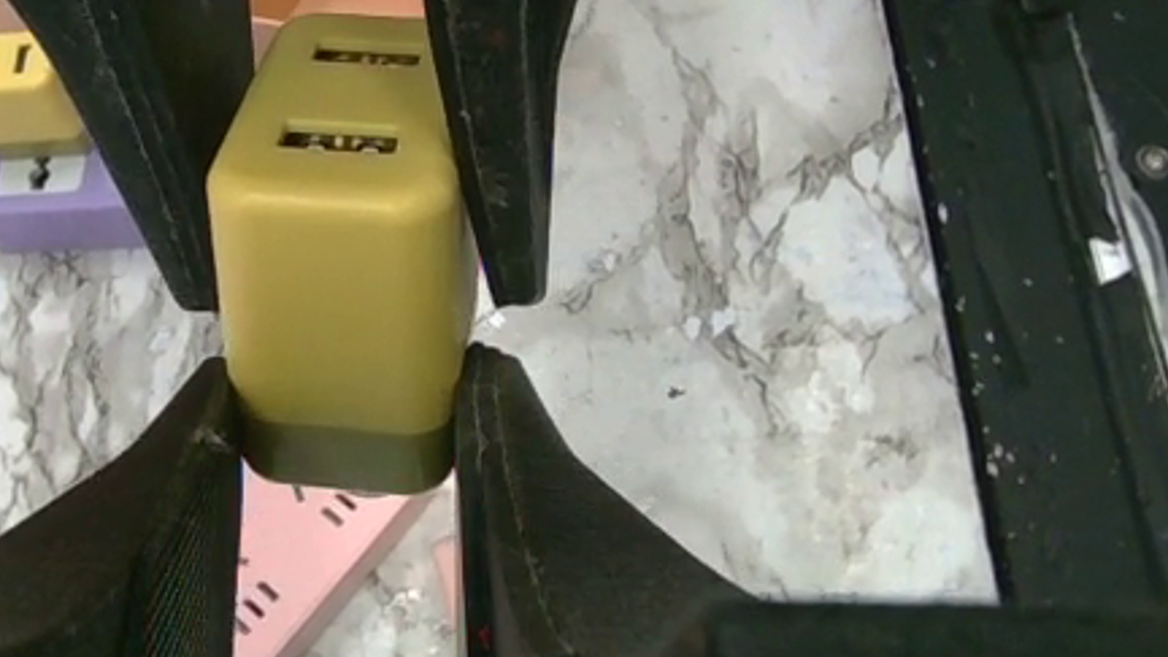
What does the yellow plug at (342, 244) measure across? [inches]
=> about 1.0 in
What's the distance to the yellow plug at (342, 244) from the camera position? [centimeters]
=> about 11.9 cm
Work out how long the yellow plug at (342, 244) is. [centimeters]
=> about 5.7 cm
